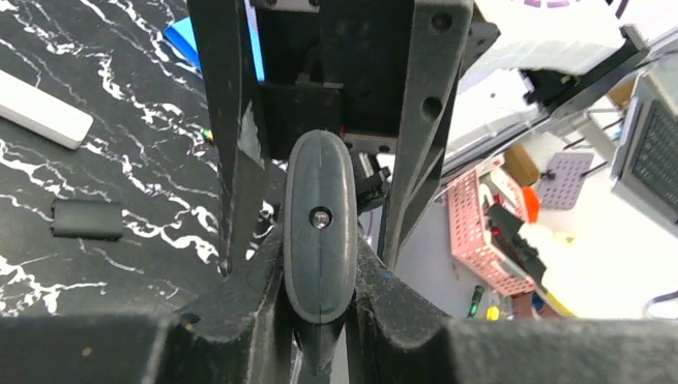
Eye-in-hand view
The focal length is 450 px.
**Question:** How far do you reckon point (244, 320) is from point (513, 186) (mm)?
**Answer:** 1136

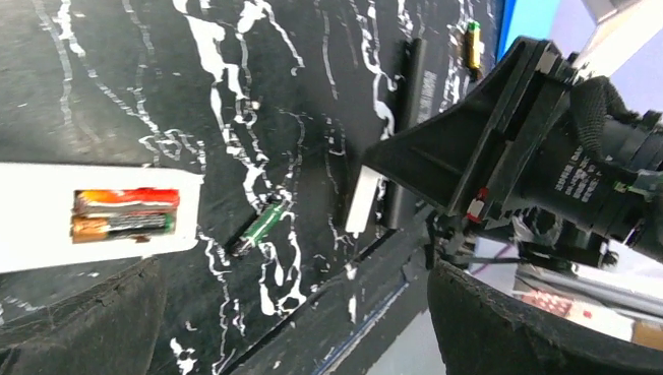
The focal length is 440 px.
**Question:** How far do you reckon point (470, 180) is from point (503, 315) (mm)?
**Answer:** 157

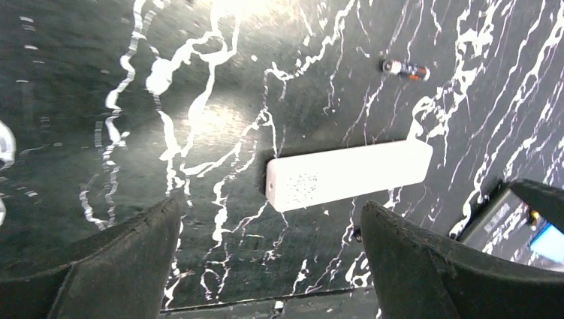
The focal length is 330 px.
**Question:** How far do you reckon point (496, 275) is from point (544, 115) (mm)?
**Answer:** 409

